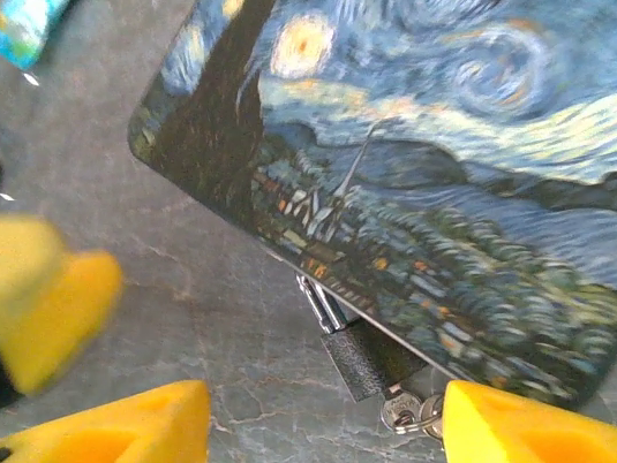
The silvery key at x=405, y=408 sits 17 cm from the camera.
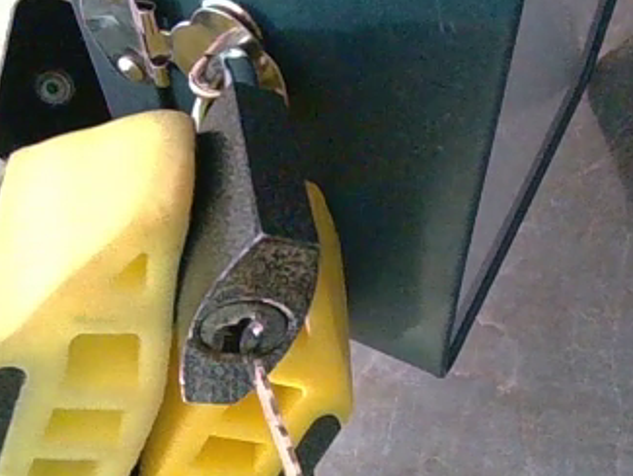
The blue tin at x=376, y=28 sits 10 cm from the camera.
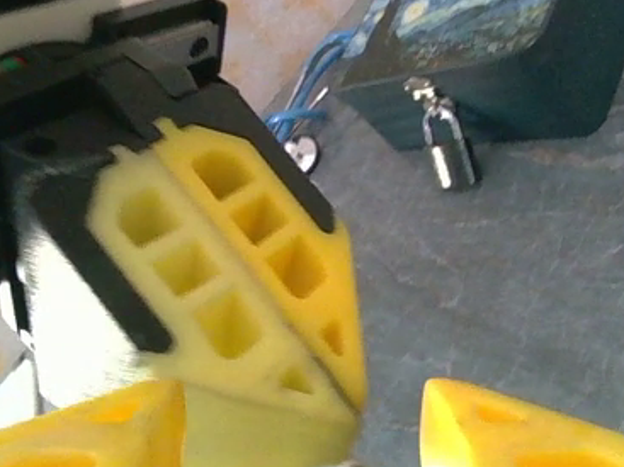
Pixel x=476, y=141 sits 43 cm from the camera.
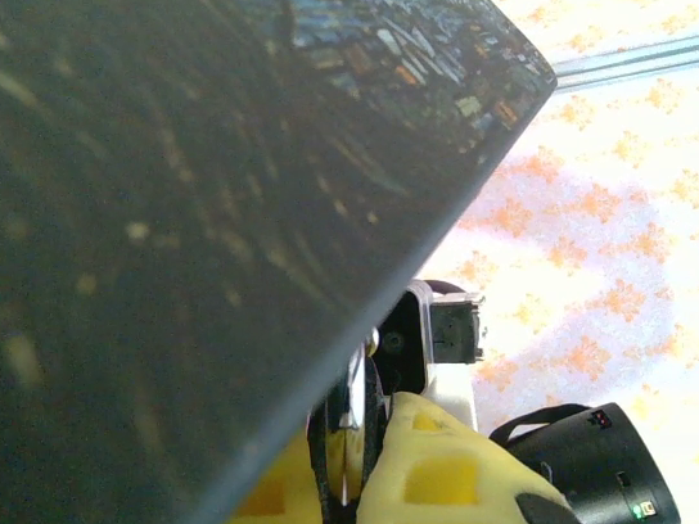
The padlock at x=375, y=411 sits 8 cm from the camera.
